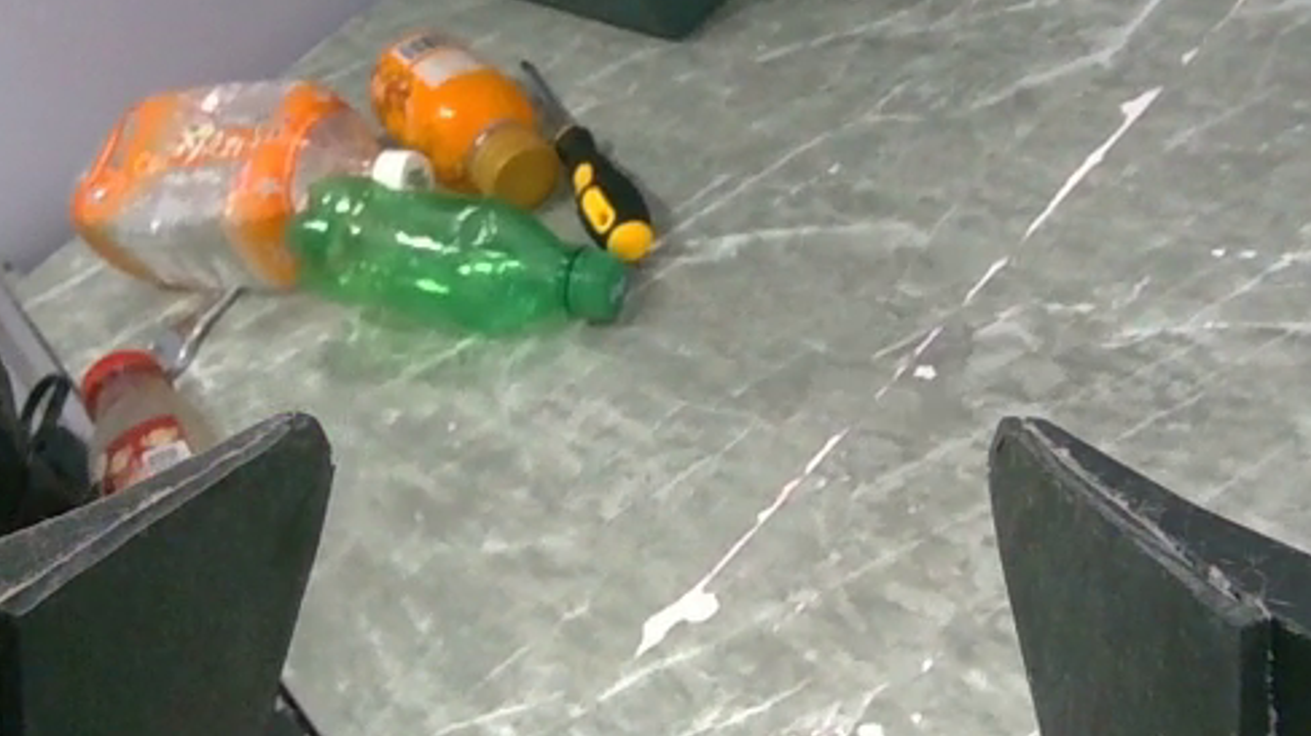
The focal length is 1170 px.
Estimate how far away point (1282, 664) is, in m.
0.076
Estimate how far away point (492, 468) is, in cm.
49.4
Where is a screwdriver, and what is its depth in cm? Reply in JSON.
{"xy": [613, 208], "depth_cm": 53.3}
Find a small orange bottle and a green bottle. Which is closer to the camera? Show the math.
Small orange bottle: pixel (449, 100), depth ≈ 58.5 cm
Green bottle: pixel (441, 259), depth ≈ 52.7 cm
Depths: 52.7 < 58.5
Closer to the camera: green bottle
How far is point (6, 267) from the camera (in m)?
0.722
